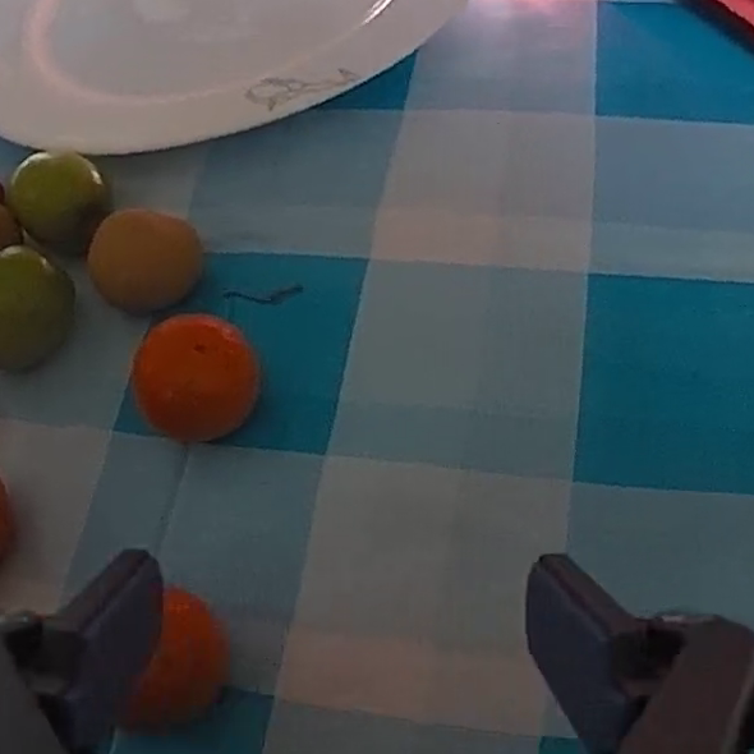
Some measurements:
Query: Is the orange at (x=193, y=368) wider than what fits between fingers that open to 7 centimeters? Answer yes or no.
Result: no
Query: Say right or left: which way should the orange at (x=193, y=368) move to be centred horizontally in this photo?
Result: right
